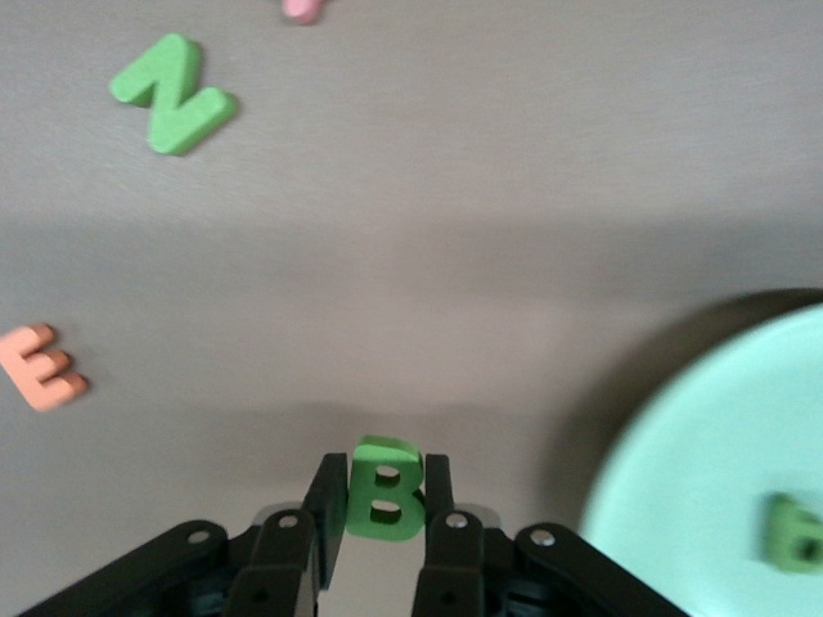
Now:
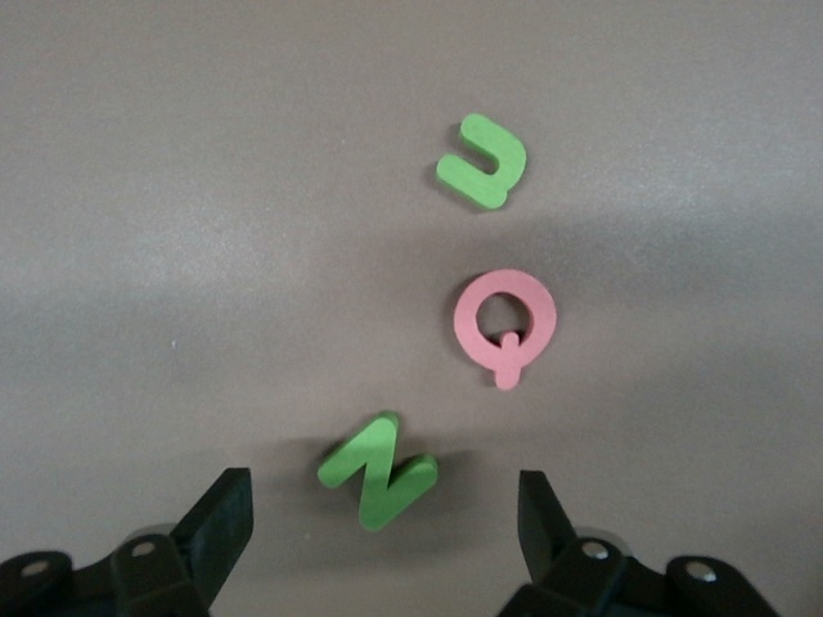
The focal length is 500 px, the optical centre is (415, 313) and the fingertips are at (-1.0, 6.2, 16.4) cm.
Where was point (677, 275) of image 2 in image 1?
out of view
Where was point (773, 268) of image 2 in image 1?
out of view
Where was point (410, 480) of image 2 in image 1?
[200, 100]
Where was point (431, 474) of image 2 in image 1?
[220, 97]
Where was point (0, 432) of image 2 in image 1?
out of view
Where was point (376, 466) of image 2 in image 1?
[166, 85]
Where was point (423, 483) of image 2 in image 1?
[212, 104]
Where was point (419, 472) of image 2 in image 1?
[206, 94]
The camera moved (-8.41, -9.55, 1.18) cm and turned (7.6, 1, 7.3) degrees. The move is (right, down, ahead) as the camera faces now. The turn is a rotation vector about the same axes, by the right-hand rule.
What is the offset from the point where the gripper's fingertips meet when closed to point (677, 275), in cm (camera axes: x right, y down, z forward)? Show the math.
Match in image 1: out of view, so can't triangulate
Depth ≈ 16.6 cm
Right of the camera = (x - centre x) * depth / focal length = (677 - 415) * 16.6 / 500 = 8.7 cm
Down from the camera = (y - centre y) * depth / focal length = (275 - 313) * 16.6 / 500 = -1.3 cm
From the fingertips = (right, down, depth) - fingertips = (8.7, -1.3, 16.6) - (-1.0, 6.2, 16.4) = (9.7, -7.5, 0.2) cm
Between the fingers? no
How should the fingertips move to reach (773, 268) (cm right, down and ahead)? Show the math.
Match in image 1: out of view, so can't triangulate
Depth ≈ 16.6 cm
Right of the camera = (x - centre x) * depth / focal length = (773 - 415) * 16.6 / 500 = 11.9 cm
Down from the camera = (y - centre y) * depth / focal length = (268 - 313) * 16.6 / 500 = -1.5 cm
From the fingertips = (right, down, depth) - fingertips = (11.9, -1.5, 16.6) - (-1.0, 6.2, 16.4) = (12.9, -7.7, 0.2) cm
Between the fingers? no
